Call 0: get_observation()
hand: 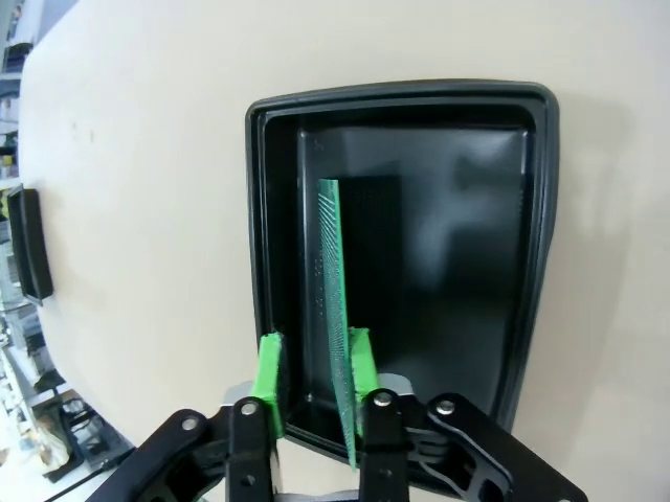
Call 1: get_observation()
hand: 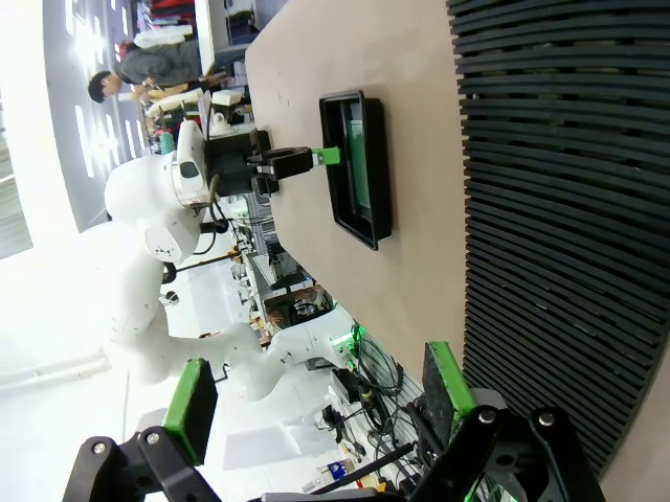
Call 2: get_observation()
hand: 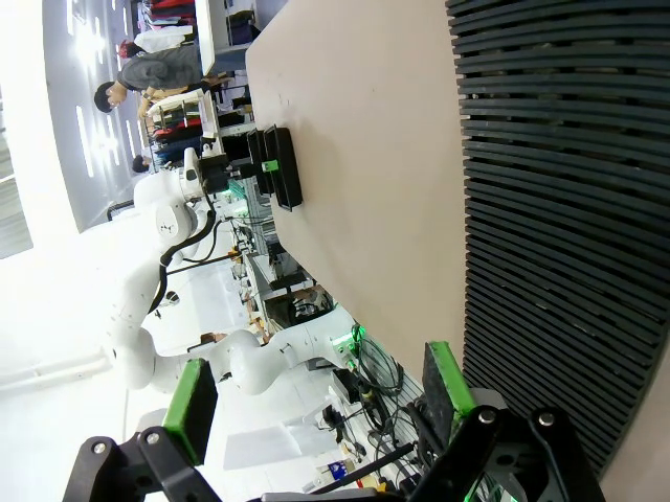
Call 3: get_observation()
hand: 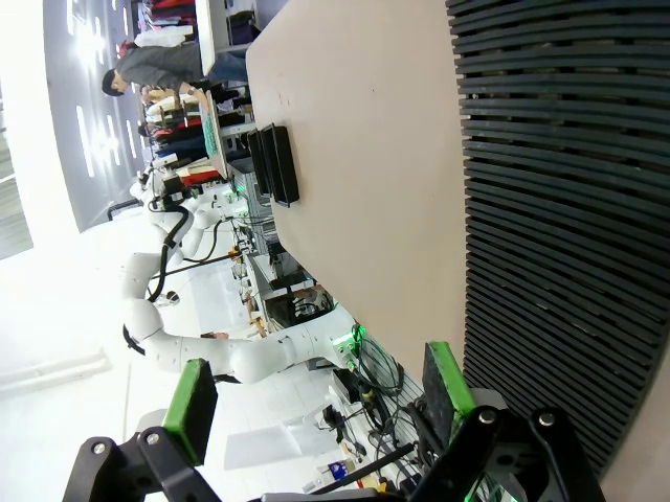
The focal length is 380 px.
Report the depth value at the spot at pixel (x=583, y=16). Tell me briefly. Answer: Its depth is about 14.7 centimeters.
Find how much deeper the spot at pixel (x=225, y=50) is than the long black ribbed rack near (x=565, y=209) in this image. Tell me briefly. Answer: Close to 148.3 centimeters.
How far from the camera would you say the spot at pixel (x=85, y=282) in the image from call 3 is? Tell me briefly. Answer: 350.4 centimeters.
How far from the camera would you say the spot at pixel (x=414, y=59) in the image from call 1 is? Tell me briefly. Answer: 32.8 centimeters or so.
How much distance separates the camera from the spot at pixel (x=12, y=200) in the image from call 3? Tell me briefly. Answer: It's about 296.1 centimeters away.
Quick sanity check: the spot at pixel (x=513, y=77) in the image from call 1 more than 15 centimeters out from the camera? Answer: Yes
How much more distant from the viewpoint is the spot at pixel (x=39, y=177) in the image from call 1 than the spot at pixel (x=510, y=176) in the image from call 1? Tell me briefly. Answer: Approximately 277.5 centimeters.
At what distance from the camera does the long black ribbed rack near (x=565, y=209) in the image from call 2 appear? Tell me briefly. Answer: About 20.5 centimeters from the camera.
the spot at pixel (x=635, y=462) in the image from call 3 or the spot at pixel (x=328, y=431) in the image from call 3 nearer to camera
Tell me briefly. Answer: the spot at pixel (x=635, y=462) in the image from call 3
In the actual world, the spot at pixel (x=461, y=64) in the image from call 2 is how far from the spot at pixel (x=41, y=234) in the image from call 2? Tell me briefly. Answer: It's about 436.2 centimeters.
